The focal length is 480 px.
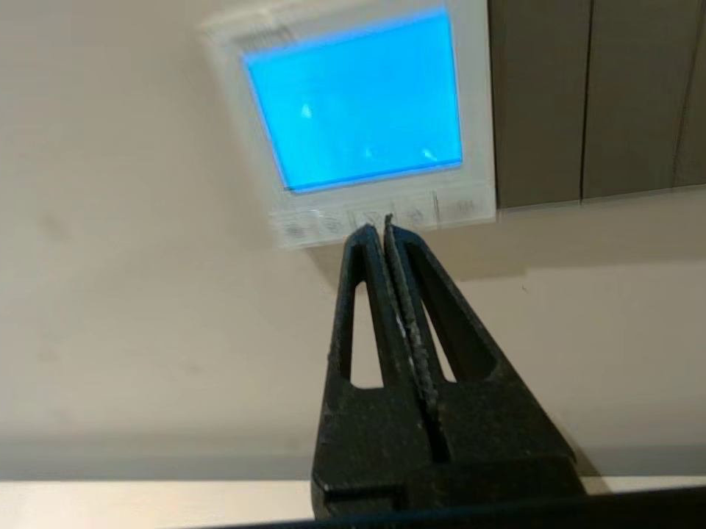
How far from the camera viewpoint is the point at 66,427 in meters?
0.392

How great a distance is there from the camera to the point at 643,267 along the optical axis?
248mm

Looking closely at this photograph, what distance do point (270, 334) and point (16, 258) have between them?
171mm

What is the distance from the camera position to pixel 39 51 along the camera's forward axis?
21.5 cm

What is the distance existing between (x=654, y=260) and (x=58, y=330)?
0.374m

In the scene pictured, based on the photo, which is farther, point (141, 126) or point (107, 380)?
point (107, 380)

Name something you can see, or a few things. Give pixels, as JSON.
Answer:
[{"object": "tiny silver-grey buttons", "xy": [374, 219]}, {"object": "white blue-screened wall panel", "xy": [357, 103]}]

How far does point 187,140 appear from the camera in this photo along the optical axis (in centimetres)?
23.4

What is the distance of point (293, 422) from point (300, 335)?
0.090m

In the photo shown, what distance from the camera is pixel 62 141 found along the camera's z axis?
0.789ft

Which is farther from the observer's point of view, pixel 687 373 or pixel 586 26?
pixel 687 373

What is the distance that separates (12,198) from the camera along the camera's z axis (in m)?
0.264

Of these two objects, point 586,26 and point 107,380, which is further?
point 107,380

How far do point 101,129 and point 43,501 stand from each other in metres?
0.314

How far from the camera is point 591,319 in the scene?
0.883 feet

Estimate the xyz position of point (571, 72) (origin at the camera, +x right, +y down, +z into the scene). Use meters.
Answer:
(0.086, -0.076, 0.192)

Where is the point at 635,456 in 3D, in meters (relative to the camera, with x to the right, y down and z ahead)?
(0.189, 0.129, 0.327)

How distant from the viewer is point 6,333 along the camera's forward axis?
1.096 feet
